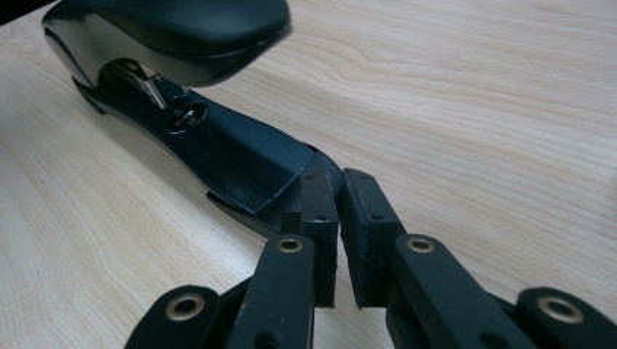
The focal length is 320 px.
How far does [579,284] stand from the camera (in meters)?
0.11

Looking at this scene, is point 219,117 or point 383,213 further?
point 219,117

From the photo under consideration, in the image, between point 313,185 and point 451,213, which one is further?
point 451,213

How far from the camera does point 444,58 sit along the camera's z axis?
20.6 centimetres

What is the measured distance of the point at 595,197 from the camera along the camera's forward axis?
131 millimetres

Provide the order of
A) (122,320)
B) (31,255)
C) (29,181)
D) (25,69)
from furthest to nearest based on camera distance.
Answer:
(25,69)
(29,181)
(31,255)
(122,320)

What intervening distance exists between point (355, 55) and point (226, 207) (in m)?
0.15

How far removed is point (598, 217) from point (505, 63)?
110mm

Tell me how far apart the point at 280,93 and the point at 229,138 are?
6.1 centimetres

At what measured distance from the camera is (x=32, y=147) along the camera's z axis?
0.22 m

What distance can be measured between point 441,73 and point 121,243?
205 millimetres

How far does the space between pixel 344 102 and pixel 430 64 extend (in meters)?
0.06

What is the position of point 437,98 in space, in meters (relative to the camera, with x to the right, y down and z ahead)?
(0.075, -0.044, 0.183)

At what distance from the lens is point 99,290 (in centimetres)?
14.0

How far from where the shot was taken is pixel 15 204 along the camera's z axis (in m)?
0.18

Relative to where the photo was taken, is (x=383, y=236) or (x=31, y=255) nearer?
(x=383, y=236)

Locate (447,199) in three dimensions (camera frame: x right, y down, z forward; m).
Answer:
(0.062, 0.012, 0.141)

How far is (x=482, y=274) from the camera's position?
11.9cm

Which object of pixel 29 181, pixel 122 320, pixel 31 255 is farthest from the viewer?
pixel 29 181

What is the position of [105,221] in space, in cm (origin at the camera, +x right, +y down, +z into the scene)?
(-10.6, 2.5, 16.5)

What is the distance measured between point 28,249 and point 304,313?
0.599 ft

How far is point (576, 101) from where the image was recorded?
16.6cm

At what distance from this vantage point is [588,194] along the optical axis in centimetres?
13.2
